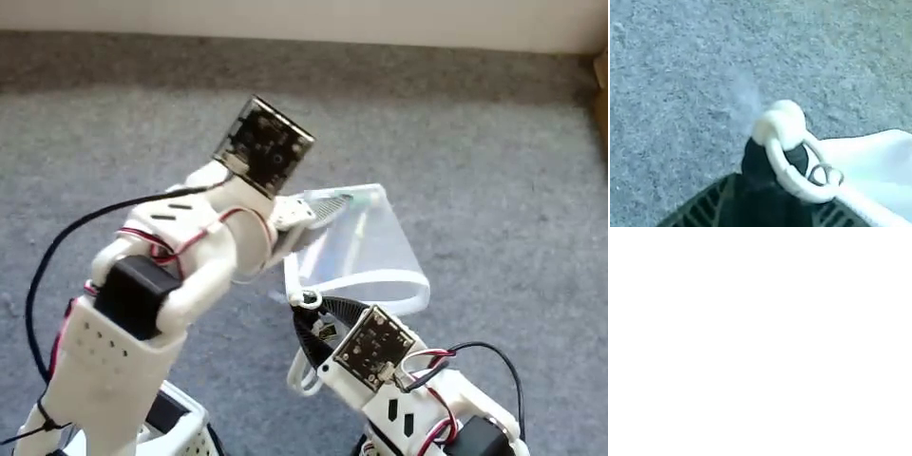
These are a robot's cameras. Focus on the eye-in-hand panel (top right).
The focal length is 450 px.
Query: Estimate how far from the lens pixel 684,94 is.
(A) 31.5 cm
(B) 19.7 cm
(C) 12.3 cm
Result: A
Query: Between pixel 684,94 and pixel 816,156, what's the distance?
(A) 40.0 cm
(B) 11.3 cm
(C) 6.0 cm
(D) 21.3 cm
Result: D
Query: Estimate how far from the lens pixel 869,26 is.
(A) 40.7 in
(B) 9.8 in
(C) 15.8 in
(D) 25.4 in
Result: C
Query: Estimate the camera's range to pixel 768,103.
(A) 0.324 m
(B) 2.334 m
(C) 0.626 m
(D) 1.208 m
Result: A
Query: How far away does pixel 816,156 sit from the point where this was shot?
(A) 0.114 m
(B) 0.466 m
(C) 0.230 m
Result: A
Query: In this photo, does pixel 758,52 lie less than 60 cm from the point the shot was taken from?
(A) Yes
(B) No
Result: A
